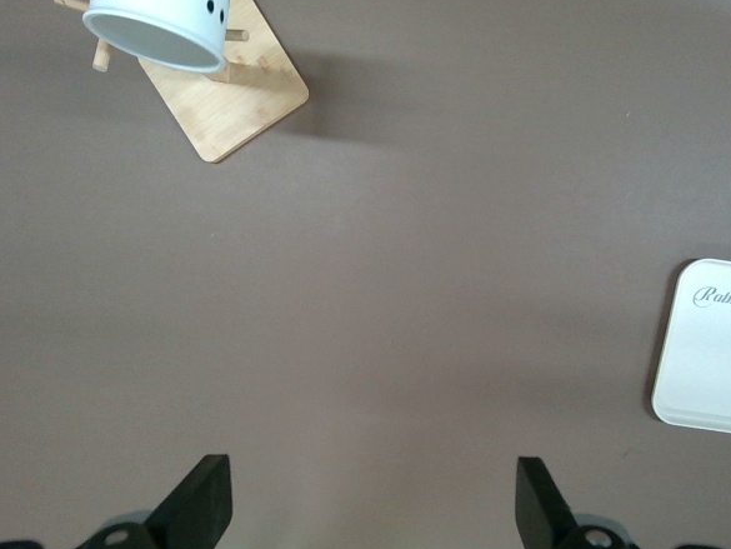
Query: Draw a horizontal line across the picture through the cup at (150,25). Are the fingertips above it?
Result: No.
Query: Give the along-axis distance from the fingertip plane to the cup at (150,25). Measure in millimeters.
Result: Around 213 mm to go.
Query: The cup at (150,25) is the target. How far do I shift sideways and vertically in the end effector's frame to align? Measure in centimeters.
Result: You'd move 17.7 cm left and 24.7 cm up.
